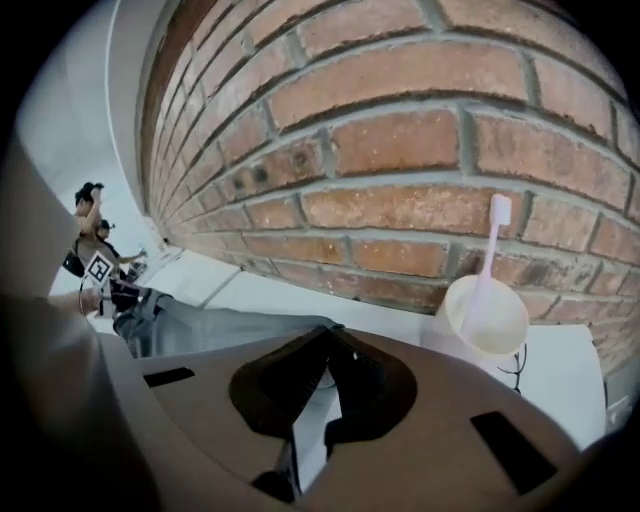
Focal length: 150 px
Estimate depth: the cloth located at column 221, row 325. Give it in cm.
24.9 cm

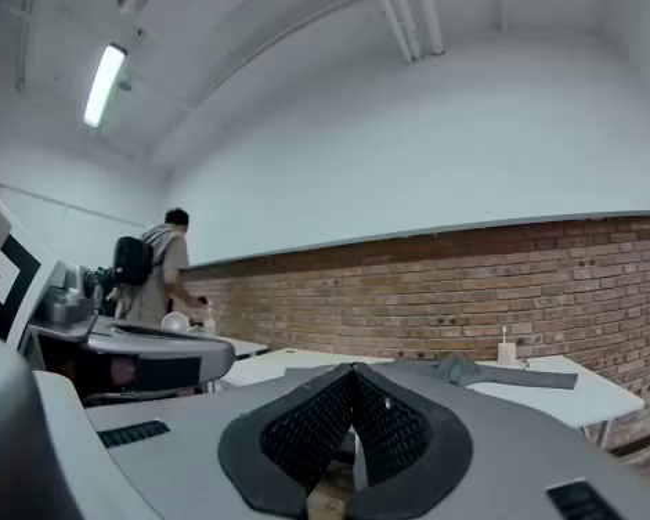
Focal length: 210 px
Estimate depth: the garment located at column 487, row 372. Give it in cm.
65.4 cm

